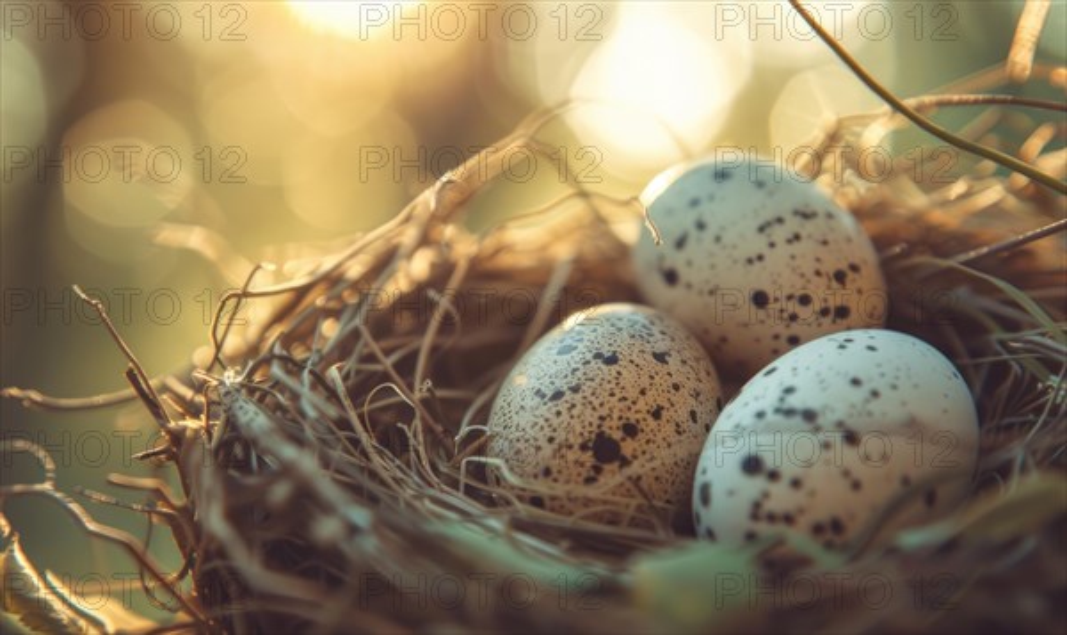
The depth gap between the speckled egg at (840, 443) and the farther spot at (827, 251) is 3 centimeters.
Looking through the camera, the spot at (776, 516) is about 16 centimeters away.
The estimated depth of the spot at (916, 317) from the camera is 20 centimeters.
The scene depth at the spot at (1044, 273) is 20 centimeters.
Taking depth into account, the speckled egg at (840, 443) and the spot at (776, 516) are 1 centimeter apart.
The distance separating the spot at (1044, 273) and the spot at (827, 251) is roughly 3 centimeters.
